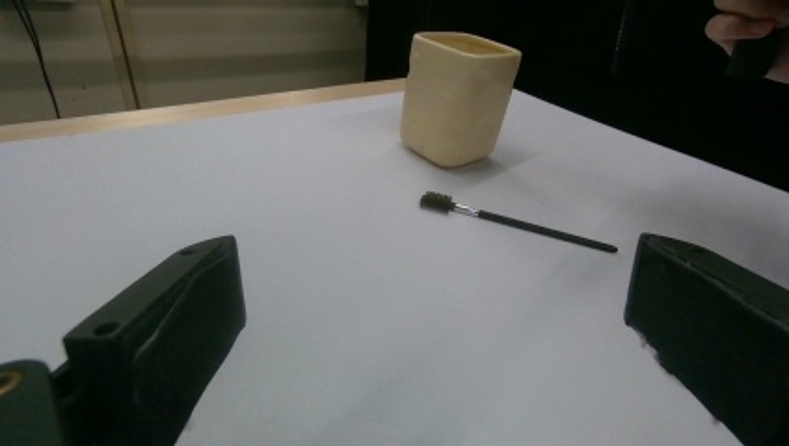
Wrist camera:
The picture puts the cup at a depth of 14 inches.
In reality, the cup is 4 inches wide.
